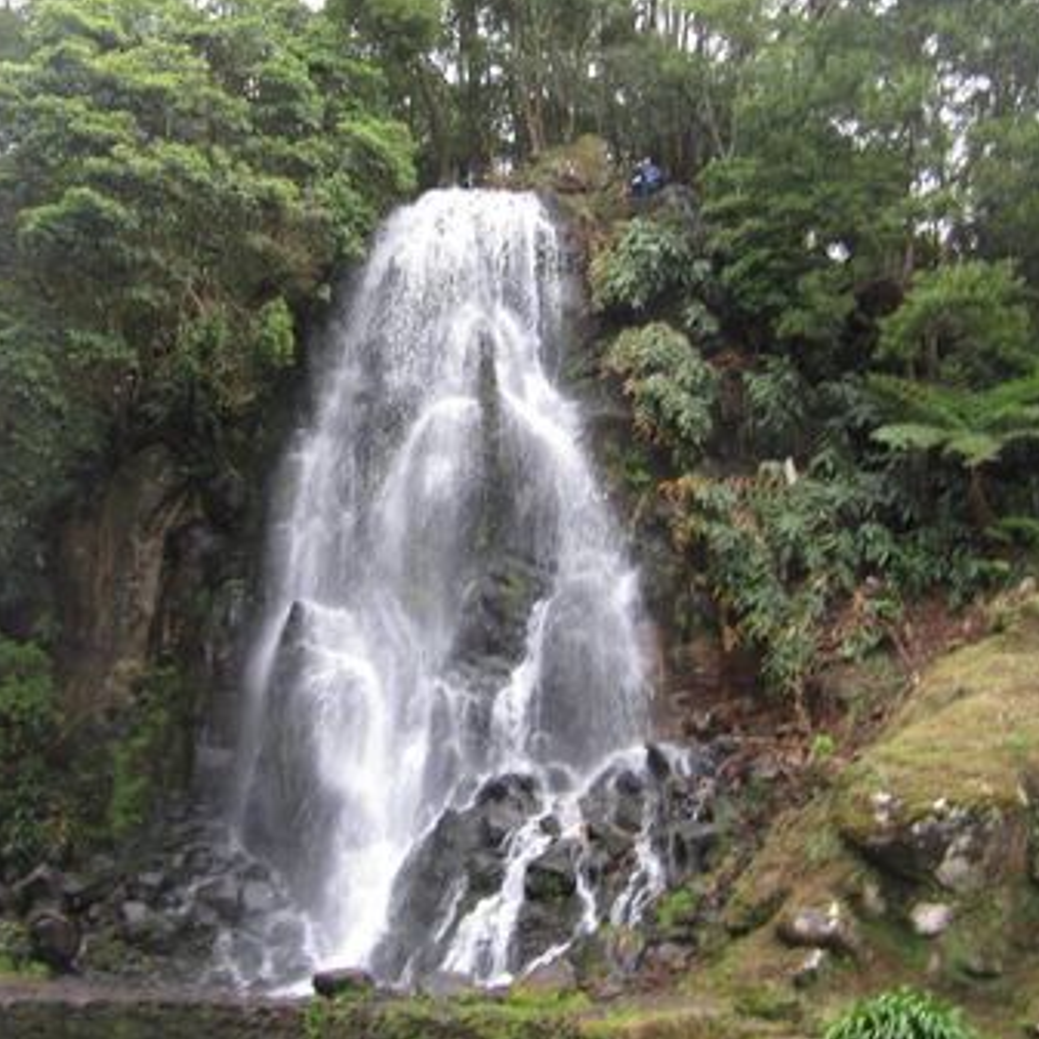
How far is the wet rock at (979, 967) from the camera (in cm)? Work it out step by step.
Opposite edges: (957, 967), (1002, 970)
Actual size ≈ 28.4 cm
Size in pixels = √((1002 - 957)² + (970 - 967)²) = 45 px
Focal length ≈ 1190 px
Depth = focal length · actual size / size in pixels = 1190 · 28.4 / 45 = 751.0 cm
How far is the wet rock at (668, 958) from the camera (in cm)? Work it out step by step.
Opposite edges: (644, 959), (690, 959)
Actual size ≈ 34.1 cm
Size in pixels = 690 - 644 = 46 px
Depth = focal length · actual size / size in pixels = 1190 · 34.1 / 46 = 882.2 cm
